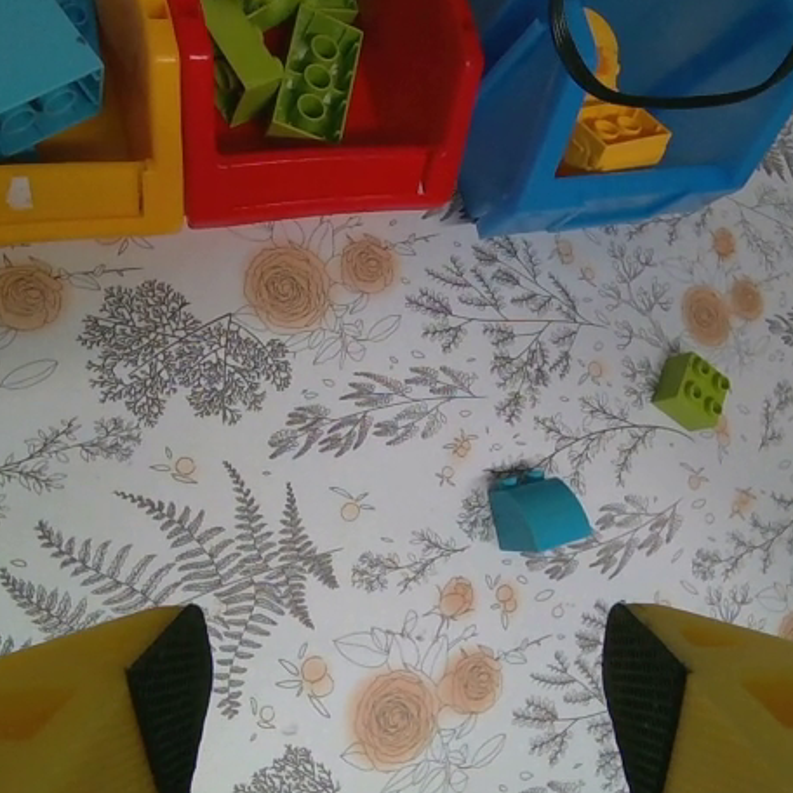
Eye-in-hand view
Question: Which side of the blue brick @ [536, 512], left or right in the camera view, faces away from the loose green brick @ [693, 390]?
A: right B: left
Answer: B

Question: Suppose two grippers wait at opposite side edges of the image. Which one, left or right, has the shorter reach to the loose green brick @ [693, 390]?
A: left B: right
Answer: B

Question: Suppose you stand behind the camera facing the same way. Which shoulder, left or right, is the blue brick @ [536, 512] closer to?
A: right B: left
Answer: A

